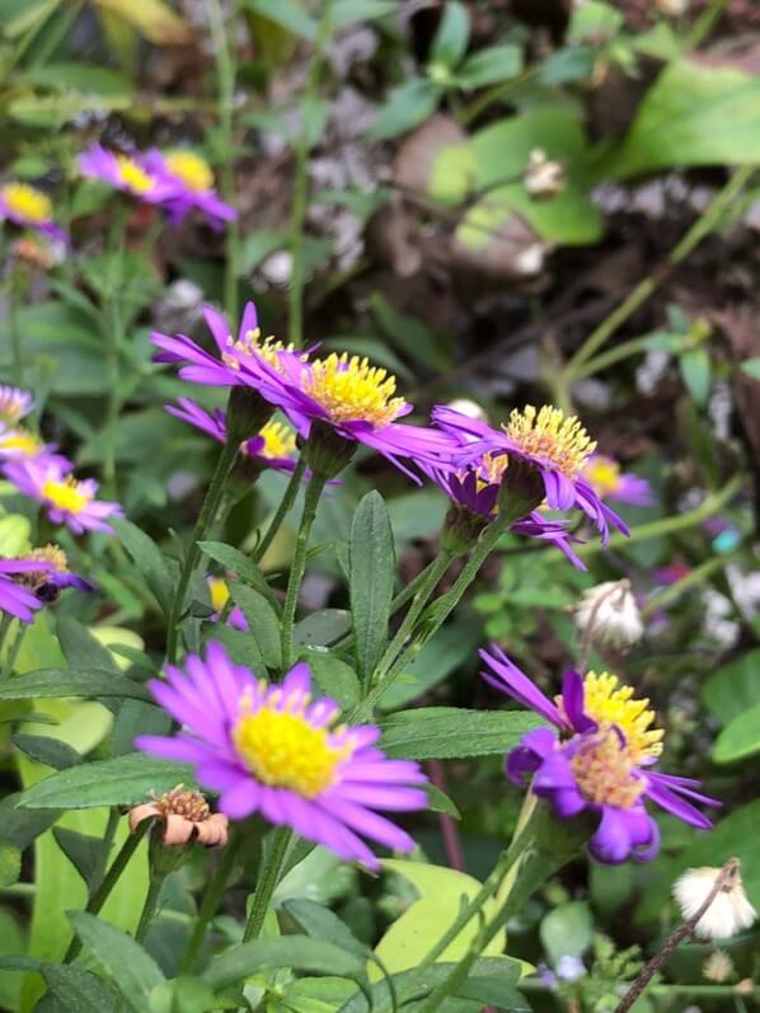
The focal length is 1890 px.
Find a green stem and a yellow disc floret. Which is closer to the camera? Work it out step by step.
Green stem: at (195, 539), depth ≈ 25.1 cm
Yellow disc floret: at (287, 747), depth ≈ 19.8 cm
Compare the depths: 19.8 < 25.1
Answer: yellow disc floret
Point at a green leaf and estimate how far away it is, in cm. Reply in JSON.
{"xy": [370, 581], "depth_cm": 25.1}
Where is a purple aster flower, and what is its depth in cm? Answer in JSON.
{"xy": [285, 755], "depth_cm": 19.7}
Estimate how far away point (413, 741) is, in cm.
24.0
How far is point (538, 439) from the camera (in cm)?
25.0
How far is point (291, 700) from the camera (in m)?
0.209
